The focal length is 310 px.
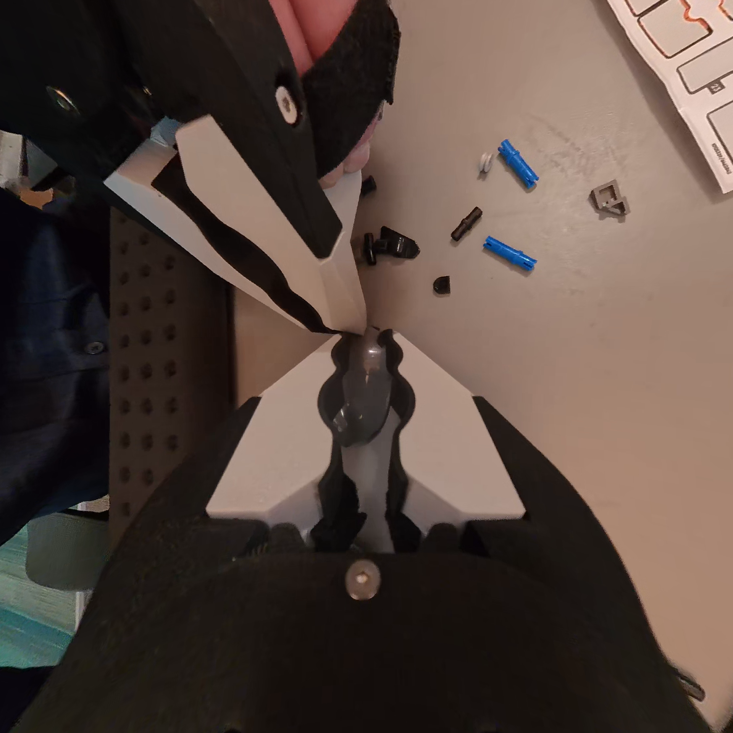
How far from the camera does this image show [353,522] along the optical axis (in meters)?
0.159

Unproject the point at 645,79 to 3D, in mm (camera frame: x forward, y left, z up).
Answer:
(124, -112, 115)

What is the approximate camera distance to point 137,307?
0.652ft

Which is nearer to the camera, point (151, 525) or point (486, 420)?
point (151, 525)

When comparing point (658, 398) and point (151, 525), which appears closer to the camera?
point (151, 525)

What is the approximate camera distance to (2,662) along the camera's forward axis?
1.548 meters

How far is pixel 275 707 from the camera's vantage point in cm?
3.8

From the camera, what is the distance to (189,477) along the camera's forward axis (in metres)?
0.070

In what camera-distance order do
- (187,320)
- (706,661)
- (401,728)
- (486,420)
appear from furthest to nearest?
(187,320) > (706,661) > (486,420) > (401,728)

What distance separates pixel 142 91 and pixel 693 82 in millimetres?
182

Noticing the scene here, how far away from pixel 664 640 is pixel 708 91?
0.202 metres

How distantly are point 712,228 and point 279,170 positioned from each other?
155 millimetres

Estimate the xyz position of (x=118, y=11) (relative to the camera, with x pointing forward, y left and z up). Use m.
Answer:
(0.050, 0.040, 0.058)

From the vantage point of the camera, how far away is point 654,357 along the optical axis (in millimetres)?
118

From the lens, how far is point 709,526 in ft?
0.361

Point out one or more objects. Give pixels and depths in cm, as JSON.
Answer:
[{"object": "grey bracket", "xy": [609, 200], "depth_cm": 12.4}, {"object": "black pin", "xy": [466, 223], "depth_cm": 14.2}, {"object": "instruction sheet", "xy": [682, 75], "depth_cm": 11.6}, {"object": "grey table", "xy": [515, 396], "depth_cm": 13.5}]

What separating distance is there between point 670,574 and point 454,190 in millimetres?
180

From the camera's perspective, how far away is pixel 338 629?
0.144 feet
